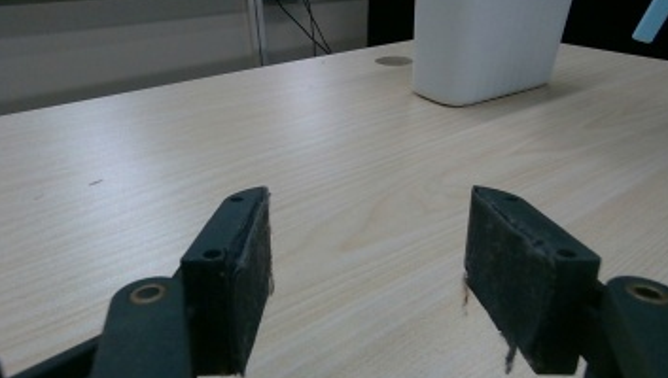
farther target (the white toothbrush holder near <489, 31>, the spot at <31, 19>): the spot at <31, 19>
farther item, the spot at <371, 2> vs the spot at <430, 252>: the spot at <371, 2>
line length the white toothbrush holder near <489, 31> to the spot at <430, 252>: 22.3cm
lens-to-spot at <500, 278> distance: 8.7cm
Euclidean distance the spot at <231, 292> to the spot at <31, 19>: 162.4cm
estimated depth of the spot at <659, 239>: 20.6cm
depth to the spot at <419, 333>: 15.9cm
